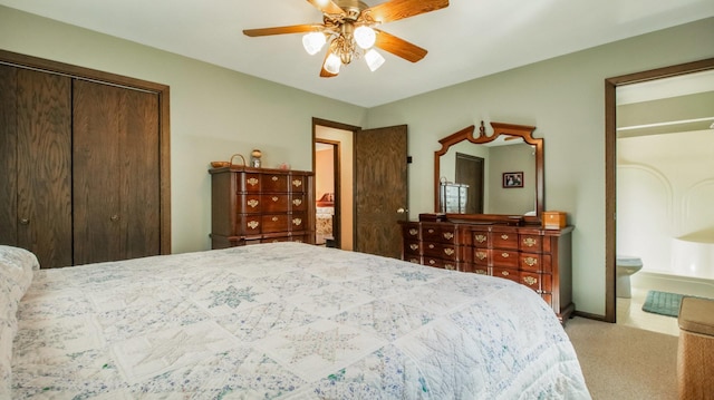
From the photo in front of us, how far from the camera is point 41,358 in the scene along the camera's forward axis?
711mm

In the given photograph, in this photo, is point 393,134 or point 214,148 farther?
point 393,134

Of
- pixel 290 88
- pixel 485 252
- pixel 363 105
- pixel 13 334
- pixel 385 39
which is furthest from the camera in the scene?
pixel 363 105

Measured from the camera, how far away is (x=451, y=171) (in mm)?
4016

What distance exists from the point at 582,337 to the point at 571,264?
0.75 metres

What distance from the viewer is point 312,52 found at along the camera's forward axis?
211 centimetres

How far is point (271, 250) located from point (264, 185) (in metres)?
1.20

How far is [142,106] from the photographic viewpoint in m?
2.95

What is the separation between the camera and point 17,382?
0.61m

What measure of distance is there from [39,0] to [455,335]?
3.34 m

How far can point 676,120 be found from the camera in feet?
12.7

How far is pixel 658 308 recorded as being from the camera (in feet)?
11.0

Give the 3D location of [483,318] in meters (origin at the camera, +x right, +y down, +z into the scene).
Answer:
(0.41, 0.38, 1.07)

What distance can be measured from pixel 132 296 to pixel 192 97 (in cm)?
259

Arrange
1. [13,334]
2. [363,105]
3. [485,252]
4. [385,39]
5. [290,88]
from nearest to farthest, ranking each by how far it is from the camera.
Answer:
[13,334]
[385,39]
[485,252]
[290,88]
[363,105]

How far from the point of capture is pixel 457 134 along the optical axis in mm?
3895

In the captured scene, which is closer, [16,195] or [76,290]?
[76,290]

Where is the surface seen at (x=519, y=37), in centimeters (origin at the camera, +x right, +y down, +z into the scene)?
(138, -139, 280)

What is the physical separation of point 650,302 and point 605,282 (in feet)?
3.79

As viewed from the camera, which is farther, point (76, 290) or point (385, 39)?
point (385, 39)

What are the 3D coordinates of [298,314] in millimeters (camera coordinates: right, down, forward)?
(-179, 351, 1004)

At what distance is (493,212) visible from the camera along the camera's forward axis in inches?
143

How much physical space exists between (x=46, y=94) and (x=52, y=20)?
1.88 ft
